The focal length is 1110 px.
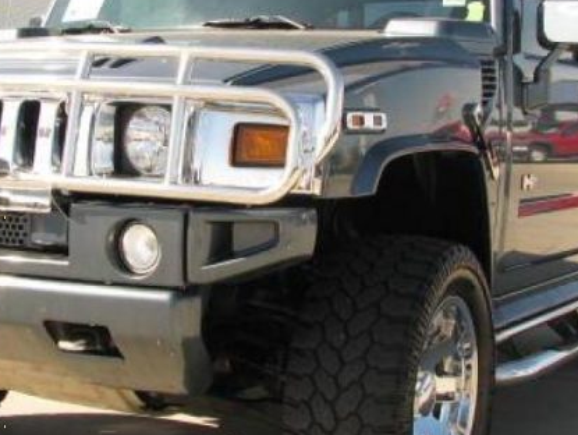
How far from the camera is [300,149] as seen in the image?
2.62 meters

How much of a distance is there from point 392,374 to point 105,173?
2.99 feet

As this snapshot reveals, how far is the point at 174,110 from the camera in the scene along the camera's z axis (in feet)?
8.87

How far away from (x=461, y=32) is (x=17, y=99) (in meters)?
1.53

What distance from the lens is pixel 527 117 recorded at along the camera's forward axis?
4095 millimetres

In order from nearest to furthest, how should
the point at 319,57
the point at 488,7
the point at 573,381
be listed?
the point at 319,57
the point at 488,7
the point at 573,381

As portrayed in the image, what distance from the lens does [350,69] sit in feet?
9.74

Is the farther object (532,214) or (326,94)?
(532,214)

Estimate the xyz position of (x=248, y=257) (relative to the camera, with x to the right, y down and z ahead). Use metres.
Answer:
(-0.10, 0.10, 2.71)

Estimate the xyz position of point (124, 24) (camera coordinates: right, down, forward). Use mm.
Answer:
(-647, -759, 4320)

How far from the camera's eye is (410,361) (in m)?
2.98

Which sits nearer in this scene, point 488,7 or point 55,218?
point 55,218

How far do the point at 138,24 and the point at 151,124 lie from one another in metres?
1.55

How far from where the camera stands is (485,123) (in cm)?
367

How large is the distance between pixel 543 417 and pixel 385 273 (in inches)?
85.6

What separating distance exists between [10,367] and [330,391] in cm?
88

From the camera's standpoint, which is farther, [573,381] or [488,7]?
[573,381]

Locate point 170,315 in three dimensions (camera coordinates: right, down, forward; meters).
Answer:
(-0.29, 0.24, 2.69)

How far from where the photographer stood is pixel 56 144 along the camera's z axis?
9.38 feet

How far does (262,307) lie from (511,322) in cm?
119

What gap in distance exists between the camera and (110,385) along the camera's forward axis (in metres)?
2.93

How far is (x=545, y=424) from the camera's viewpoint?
15.8 feet

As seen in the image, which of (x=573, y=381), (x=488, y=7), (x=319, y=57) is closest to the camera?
(x=319, y=57)
